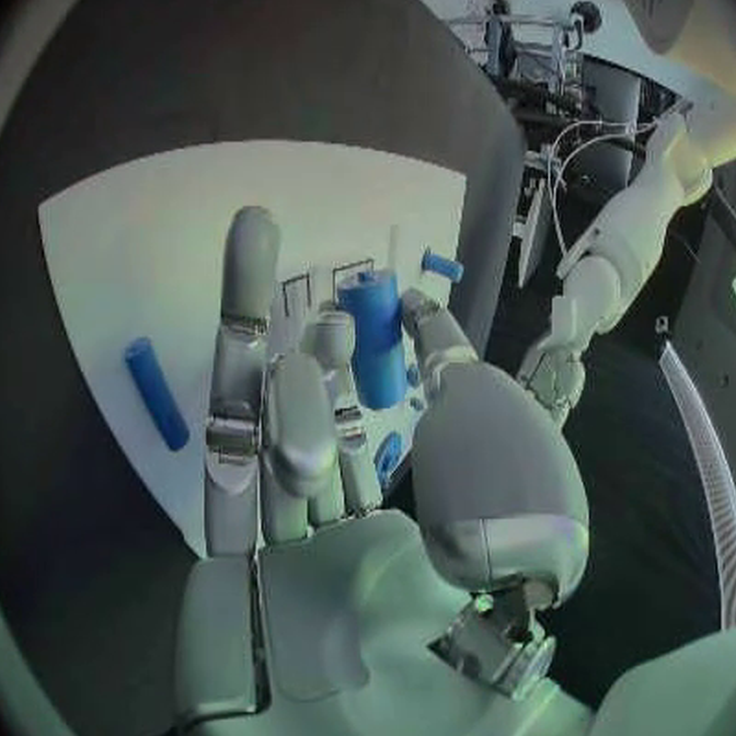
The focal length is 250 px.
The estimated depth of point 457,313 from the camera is 40.5cm.
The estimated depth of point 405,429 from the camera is 39.4cm.
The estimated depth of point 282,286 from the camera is 14.9cm.
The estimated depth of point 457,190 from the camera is 27.1cm.
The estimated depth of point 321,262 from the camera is 16.5cm.
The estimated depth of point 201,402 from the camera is 13.1cm.
